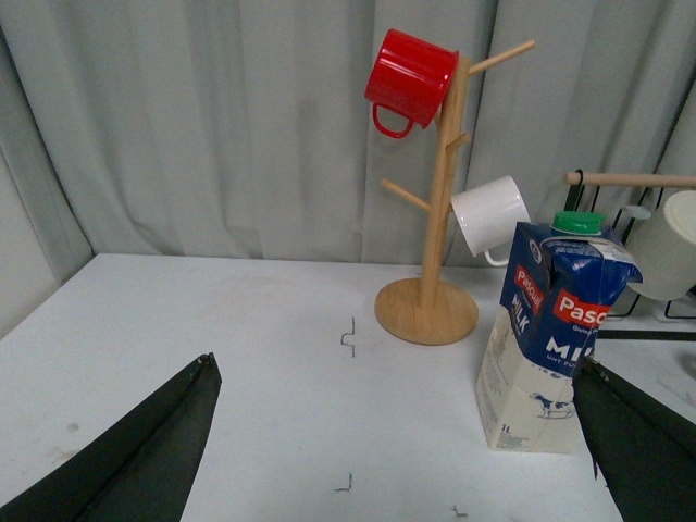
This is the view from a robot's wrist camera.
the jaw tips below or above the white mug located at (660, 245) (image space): below
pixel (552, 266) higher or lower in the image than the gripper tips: higher
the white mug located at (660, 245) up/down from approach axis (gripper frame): down by 126 mm
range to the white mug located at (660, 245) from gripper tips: 448 mm
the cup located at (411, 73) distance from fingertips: 330 mm
